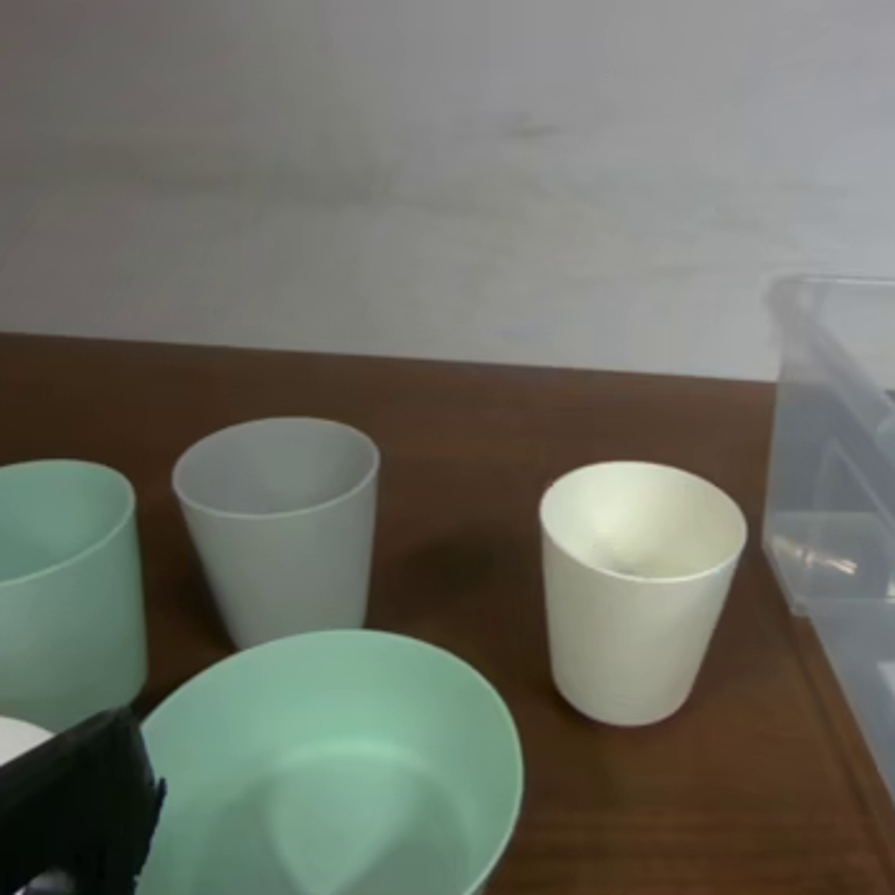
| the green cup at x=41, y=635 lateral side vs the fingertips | Left |
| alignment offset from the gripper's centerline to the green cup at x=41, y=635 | 168 mm left; 98 mm down |
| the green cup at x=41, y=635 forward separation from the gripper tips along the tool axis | 144 mm |
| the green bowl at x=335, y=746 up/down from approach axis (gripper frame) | 155 mm down |
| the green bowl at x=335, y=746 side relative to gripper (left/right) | Left |
